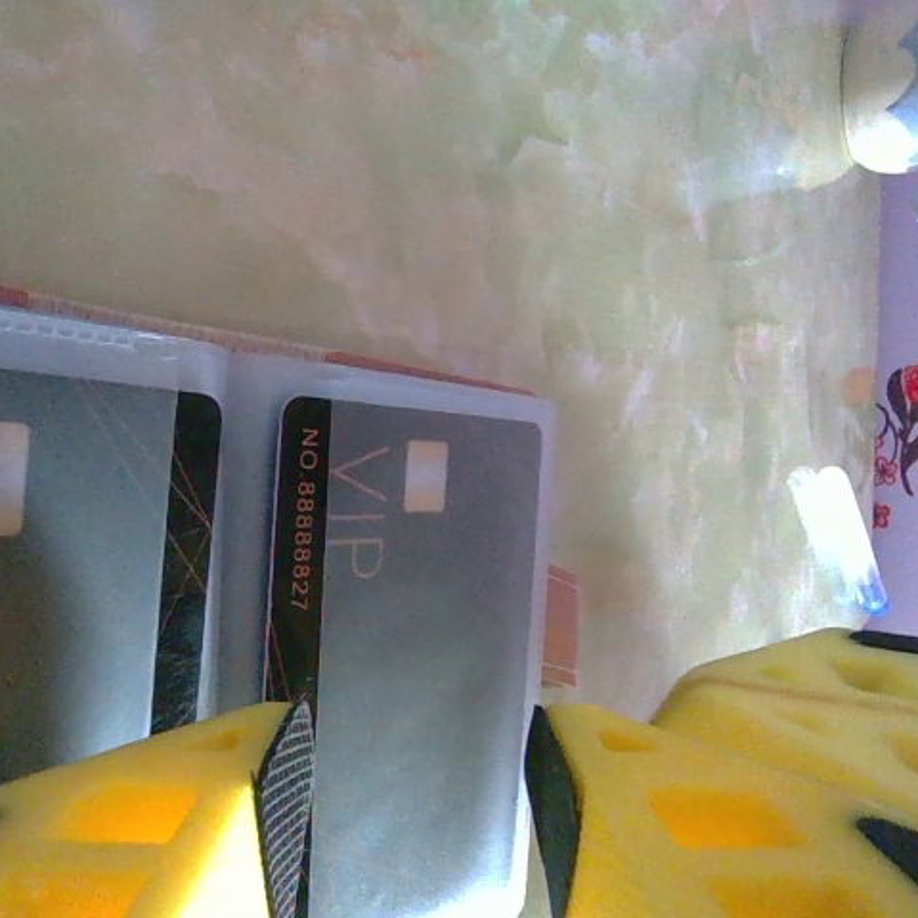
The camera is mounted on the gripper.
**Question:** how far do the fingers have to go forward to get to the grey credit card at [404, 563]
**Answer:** 2.0 centimetres

